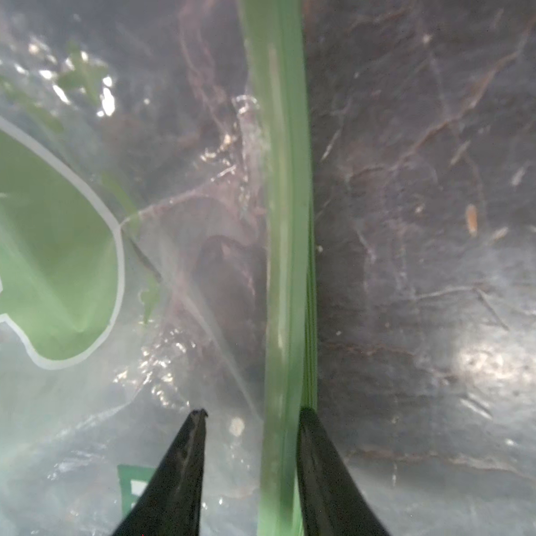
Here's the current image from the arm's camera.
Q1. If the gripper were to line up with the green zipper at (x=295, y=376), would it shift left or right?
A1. right

